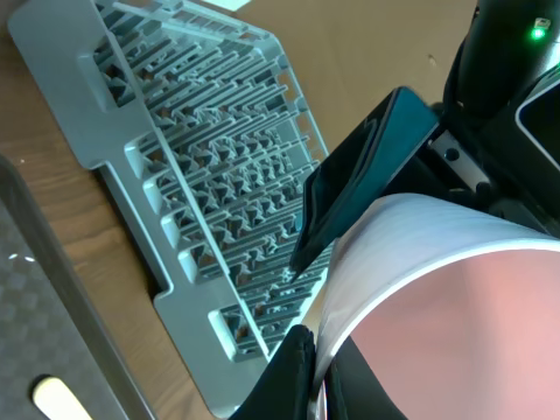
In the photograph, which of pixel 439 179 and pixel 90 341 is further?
pixel 90 341

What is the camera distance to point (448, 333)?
0.419ft

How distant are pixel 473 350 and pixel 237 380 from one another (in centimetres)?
34.5

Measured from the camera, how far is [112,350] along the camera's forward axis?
0.354 metres

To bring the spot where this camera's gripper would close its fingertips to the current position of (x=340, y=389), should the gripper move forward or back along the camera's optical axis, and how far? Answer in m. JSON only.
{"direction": "back", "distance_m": 0.033}

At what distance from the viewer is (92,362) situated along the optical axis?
345mm

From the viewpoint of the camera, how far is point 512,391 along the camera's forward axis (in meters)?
0.103

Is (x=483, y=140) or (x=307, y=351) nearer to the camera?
(x=307, y=351)

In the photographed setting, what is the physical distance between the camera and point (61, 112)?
396 millimetres

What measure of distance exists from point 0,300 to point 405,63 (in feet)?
2.642

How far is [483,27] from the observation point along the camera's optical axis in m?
0.138

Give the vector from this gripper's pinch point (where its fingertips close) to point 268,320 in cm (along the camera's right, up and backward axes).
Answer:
(-2.2, -12.1, -44.1)

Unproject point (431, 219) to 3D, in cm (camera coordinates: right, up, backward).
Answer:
(3.7, -0.2, -8.9)

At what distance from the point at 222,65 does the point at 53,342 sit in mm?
496

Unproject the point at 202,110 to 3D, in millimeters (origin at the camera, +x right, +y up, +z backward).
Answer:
(-118, 155, -600)

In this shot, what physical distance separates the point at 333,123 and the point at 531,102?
79.6 centimetres

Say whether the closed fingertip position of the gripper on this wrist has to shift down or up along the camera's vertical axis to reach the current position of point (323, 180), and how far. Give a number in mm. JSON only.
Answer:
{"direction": "up", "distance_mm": 46}

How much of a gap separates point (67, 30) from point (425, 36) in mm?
688

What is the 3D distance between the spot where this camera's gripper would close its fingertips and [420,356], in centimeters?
5.4

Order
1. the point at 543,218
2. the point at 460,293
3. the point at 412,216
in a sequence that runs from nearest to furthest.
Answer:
the point at 412,216 → the point at 460,293 → the point at 543,218

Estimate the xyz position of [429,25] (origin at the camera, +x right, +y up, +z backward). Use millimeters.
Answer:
(319, 393, -777)

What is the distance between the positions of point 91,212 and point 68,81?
0.425ft

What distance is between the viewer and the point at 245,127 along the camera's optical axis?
67.7cm

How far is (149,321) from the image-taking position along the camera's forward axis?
413 mm

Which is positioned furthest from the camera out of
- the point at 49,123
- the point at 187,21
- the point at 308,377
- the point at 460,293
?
the point at 187,21

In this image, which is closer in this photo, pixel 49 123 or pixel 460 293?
pixel 460 293

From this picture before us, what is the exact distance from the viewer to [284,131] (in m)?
0.797
